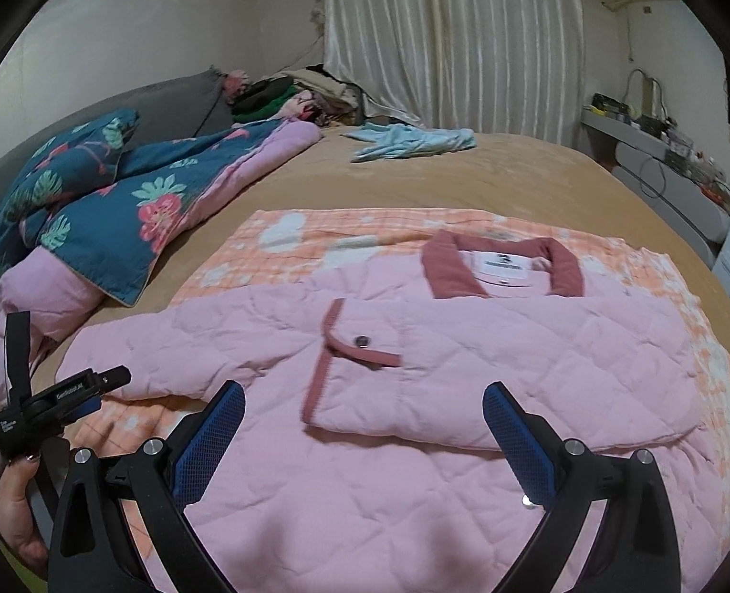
For the surface at <504, 83> and the surface at <304, 349>, whose distance to the camera is larger?
For the surface at <504, 83> versus the surface at <304, 349>, the deeper object is the surface at <504, 83>.
Is the surface at <454, 93> nearer than 4 m to the camera or not? Answer yes or no.
yes
What's the as-the-crow-flies distance from the surface at <332, 149> to the surface at <304, 349>?
The Euclidean distance from the surface at <332, 149> to the surface at <304, 349> measures 1.010 m.
Need to know the nearer one: the surface at <380, 493> or the surface at <585, 175>.
For the surface at <380, 493> versus the surface at <585, 175>, closer to the camera is the surface at <380, 493>.
Give an estimate of the distance between the surface at <504, 83> and the surface at <585, 175>.
In the real scene, the surface at <504, 83> and the surface at <585, 175> are separated by 1.671 m, point to point.
Tell me the distance between the surface at <593, 265> and the surface at <380, 493>.
A straight line from the surface at <593, 265> to the surface at <380, 493> would be 0.469 m long.
Depth reading at the surface at <332, 149>?
The range from the camera to the surface at <332, 149> is 1.069 m.
